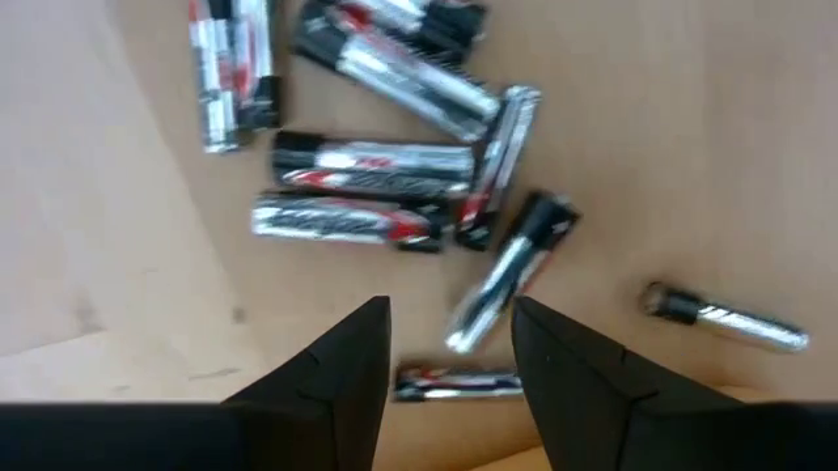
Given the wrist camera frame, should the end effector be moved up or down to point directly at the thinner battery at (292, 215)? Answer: up
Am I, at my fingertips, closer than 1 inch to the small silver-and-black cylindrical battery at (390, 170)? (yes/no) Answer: no
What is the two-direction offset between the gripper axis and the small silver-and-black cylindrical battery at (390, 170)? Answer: left 0.7 inches, up 1.4 inches
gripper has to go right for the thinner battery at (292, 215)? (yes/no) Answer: no
